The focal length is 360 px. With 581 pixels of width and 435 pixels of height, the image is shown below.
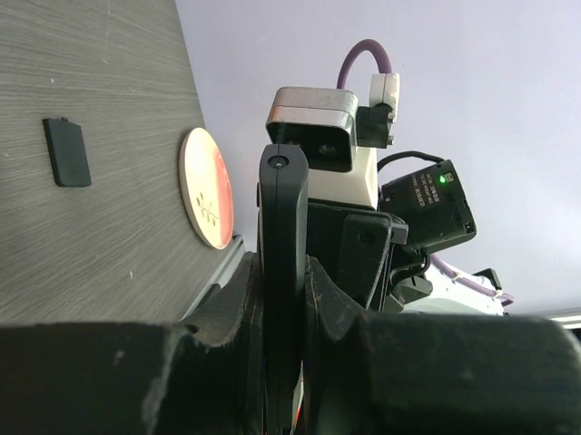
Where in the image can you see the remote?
(280,207)

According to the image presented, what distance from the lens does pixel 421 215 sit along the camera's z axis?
0.809 feet

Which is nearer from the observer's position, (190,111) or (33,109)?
(33,109)

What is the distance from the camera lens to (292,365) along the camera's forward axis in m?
0.107

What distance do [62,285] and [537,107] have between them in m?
0.793

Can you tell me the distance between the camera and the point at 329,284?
0.350 ft

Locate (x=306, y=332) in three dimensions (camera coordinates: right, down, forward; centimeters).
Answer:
(0.4, 2.8, 8.8)

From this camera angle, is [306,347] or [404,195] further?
[404,195]

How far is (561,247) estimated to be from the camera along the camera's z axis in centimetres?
74.3

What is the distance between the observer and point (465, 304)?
374mm

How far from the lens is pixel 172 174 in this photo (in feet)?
1.664

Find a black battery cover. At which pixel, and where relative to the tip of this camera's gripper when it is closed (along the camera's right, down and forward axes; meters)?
(67, 150), offset (-0.188, -0.077, 0.152)

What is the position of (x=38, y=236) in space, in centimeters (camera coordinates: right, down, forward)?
(-18.9, 1.3, 26.4)

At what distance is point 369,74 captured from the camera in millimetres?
667

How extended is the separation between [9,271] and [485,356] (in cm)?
29.2

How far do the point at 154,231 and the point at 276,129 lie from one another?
31.5cm

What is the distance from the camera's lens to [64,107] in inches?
12.31

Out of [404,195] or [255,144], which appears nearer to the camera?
[404,195]

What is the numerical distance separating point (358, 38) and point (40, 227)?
1.961ft
